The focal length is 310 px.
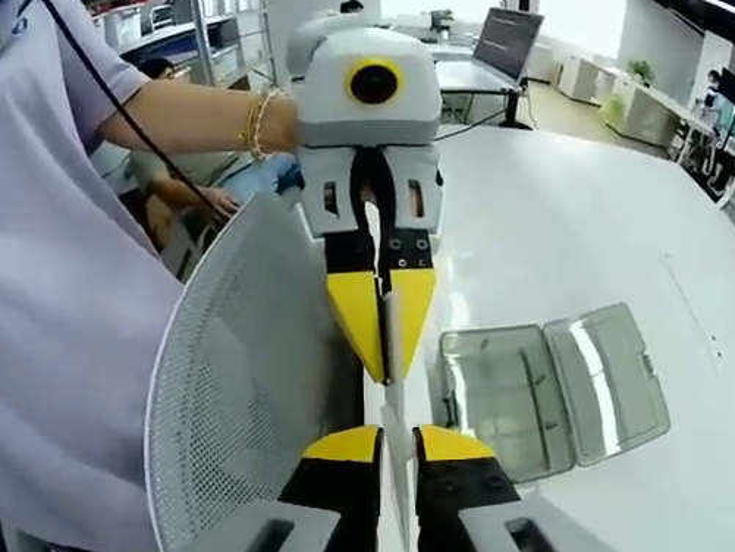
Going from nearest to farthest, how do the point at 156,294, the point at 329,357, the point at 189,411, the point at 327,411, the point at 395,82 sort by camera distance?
the point at 395,82
the point at 189,411
the point at 156,294
the point at 327,411
the point at 329,357

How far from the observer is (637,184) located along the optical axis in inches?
22.33

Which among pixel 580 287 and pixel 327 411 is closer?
pixel 327 411

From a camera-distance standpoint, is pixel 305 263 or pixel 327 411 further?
pixel 305 263

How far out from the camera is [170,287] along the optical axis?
10.12 inches

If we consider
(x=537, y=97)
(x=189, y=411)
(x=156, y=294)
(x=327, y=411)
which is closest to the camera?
(x=189, y=411)

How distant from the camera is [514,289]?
15.19 inches

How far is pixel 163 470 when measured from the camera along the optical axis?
14.0 centimetres

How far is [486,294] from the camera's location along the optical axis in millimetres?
386

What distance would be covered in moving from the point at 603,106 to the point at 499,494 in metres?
4.604

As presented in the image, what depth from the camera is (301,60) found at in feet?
0.452

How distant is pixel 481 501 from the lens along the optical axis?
5.7 cm

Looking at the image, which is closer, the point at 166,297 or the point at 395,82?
the point at 395,82

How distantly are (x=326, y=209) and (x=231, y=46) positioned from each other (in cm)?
280.5

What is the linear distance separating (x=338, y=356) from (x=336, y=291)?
253 mm

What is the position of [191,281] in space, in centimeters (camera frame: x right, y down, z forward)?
(-15.0, 0.3, 23.3)

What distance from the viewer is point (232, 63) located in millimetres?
1948

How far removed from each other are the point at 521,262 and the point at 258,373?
37.9cm

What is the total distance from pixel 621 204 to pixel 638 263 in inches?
7.57

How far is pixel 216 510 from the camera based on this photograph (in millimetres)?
154

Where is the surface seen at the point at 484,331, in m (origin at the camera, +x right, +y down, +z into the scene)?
(0.123, 0.057, 0.305)

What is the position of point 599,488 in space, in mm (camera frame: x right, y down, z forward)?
(248, 230, 203)

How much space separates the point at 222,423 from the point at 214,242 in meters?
0.161
